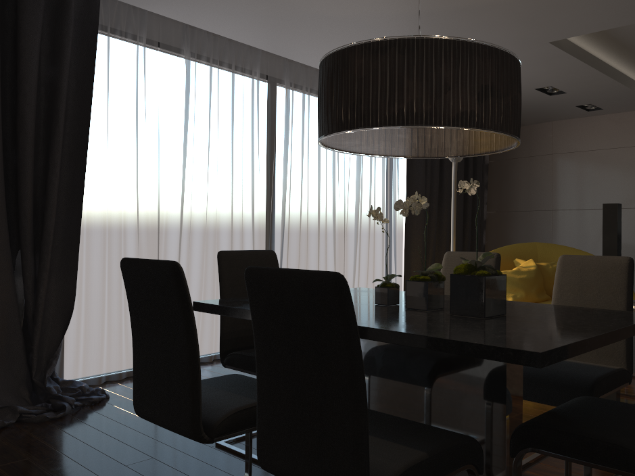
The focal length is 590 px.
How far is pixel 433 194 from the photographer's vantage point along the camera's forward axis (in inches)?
273

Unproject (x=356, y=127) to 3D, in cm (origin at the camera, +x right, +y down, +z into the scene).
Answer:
(14, -38, 206)

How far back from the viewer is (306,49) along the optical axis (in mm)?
4663

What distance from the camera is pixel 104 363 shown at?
4.32m

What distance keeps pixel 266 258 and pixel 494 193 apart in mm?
5374

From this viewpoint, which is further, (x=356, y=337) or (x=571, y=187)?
(x=571, y=187)

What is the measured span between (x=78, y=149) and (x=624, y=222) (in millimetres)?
5572

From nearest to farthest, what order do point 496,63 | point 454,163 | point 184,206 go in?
1. point 496,63
2. point 184,206
3. point 454,163

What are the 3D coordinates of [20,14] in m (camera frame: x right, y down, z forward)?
(-1.72, -1.31, 3.68)

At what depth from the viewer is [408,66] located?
6.45 ft

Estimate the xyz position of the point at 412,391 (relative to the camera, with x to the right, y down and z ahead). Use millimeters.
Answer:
(370, 600, 2311)

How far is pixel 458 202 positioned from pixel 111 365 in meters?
4.55

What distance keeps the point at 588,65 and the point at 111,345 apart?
4324 mm

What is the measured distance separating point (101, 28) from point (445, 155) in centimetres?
280

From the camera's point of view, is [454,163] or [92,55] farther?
[454,163]

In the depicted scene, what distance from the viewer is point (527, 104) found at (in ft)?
20.5

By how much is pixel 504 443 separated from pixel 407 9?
278 cm

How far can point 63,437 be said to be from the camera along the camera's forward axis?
126 inches

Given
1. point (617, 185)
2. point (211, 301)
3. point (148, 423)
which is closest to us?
point (211, 301)

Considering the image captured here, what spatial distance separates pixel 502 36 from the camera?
4.17 metres

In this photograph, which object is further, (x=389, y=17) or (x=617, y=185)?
(x=617, y=185)

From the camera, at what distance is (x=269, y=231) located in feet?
17.9

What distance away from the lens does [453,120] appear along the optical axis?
6.42 ft
